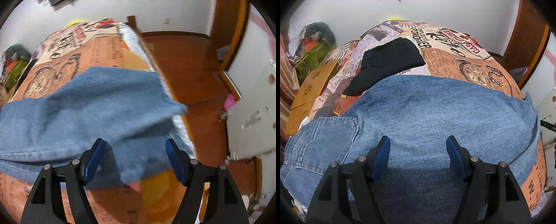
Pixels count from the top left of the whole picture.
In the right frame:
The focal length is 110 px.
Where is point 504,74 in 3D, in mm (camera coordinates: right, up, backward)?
(342, 143, -292)

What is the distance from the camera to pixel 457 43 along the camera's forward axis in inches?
15.70

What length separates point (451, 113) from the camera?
0.455 ft

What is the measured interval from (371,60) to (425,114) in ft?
1.003

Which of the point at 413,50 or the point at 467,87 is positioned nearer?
the point at 467,87

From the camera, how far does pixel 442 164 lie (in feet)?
0.339

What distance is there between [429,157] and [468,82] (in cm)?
15.4

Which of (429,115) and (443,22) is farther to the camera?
(443,22)

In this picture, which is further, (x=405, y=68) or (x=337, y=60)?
(x=337, y=60)

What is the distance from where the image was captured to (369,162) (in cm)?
6.7

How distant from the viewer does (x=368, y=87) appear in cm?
24.9

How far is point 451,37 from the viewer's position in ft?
1.440

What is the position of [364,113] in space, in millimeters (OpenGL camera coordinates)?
(-85, -4, -151)

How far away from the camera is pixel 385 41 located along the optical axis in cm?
42.7

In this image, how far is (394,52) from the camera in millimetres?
304

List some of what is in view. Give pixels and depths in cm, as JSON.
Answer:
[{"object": "bed", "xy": [474, 58], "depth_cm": 34.3}, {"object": "jeans", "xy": [426, 120], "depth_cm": 13.2}]

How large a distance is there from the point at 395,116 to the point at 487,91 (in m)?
0.176
